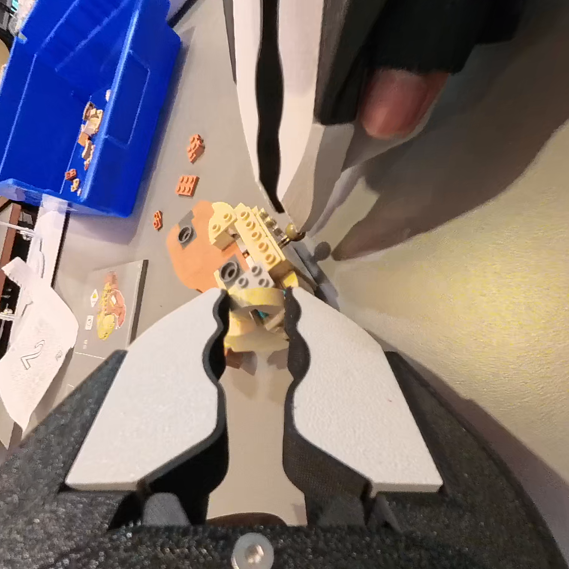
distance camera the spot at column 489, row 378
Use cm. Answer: 12.8 cm
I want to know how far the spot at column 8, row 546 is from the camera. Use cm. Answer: 4.6 cm
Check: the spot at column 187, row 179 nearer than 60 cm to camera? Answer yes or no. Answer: Yes
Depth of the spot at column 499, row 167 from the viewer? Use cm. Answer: 14.8 cm
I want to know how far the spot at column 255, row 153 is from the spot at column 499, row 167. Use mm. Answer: 98 mm
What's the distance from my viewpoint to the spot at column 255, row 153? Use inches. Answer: 6.3 in
